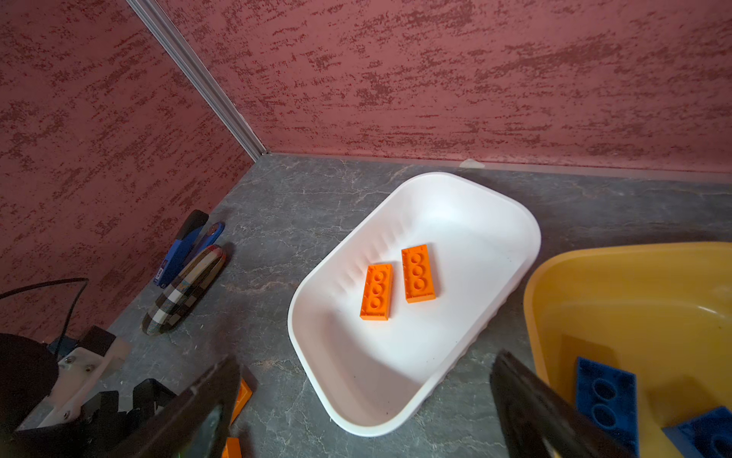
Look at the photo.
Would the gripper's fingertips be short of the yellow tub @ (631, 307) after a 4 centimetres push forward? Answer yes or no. Yes
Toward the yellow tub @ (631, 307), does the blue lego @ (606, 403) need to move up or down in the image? up
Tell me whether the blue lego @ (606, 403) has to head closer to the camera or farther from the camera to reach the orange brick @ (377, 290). farther
